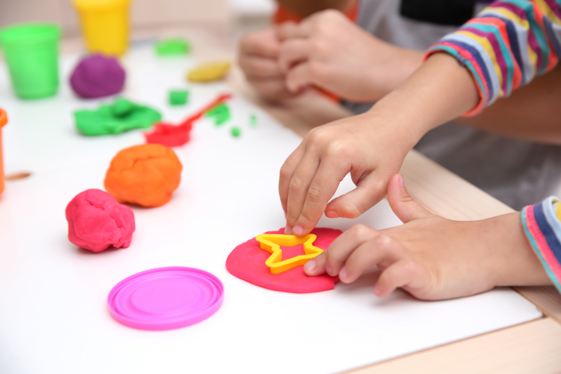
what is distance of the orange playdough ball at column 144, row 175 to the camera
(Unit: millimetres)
about 492 mm
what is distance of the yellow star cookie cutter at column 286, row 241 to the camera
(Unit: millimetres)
about 460 mm
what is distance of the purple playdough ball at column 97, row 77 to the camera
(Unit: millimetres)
about 701 mm
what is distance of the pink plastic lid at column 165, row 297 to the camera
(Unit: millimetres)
about 414 mm
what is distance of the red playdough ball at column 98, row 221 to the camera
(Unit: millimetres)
about 444 mm
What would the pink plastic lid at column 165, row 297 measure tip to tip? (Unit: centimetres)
about 6 cm
